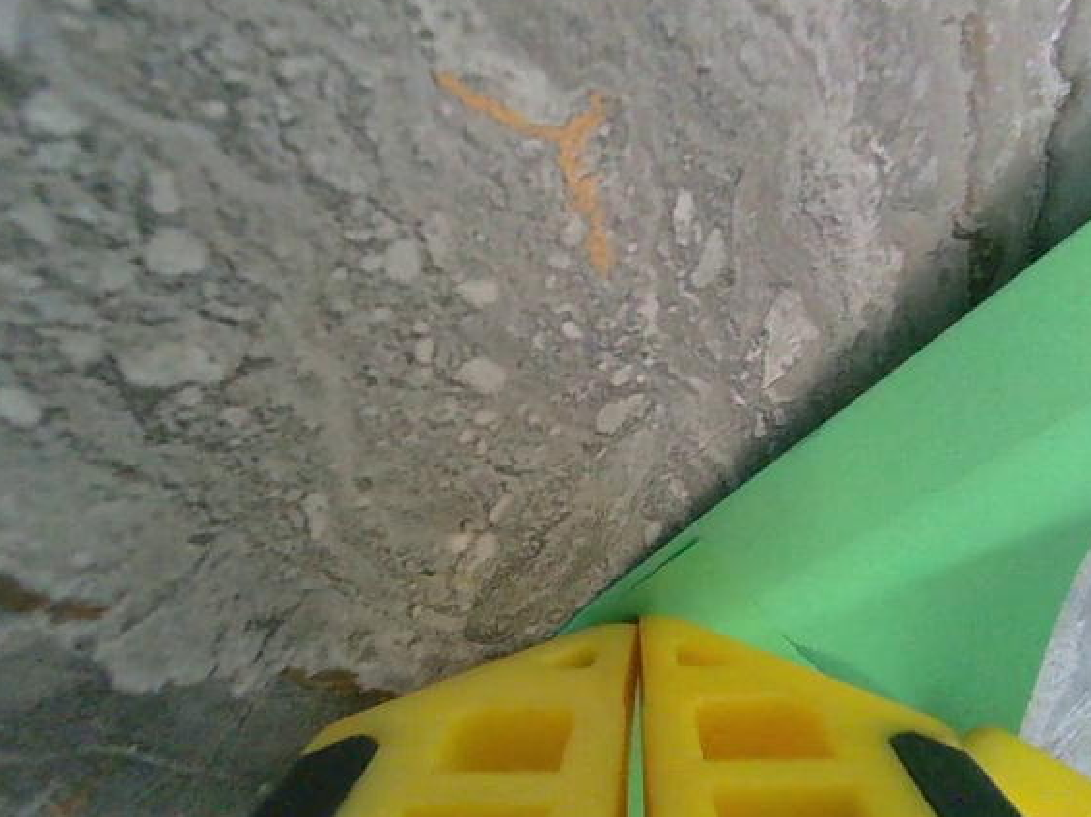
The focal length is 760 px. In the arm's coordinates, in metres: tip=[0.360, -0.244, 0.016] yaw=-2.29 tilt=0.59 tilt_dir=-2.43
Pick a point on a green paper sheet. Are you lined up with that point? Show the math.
Green paper sheet: pixel (810, 557)
Going straight down, the gripper lands at: (624, 656)
Gap right in the picture ≈ 0.025 m
Gap up in the picture ≈ 0.008 m
Picture right, in the arm's axes = (cos(yaw), sin(yaw)) = (cos(-2.29), sin(-2.29)) = (-0.659, -0.752)
Picture up, in the arm's axes = (-sin(yaw), cos(yaw)) = (0.752, -0.659)
Move = gap right × picture right + gap up × picture up = 0.025 × (-0.659, -0.752) + 0.008 × (0.752, -0.659) = (-0.010, -0.024) m
New position = tip + move = (0.360, -0.244) + (-0.010, -0.024) = (0.350, -0.268) m
Distance to move = √((-0.010)² + (-0.024)²) = 0.026 m
Lined up (within 0.02 m)? 0.026 ≥ 0.02, so no
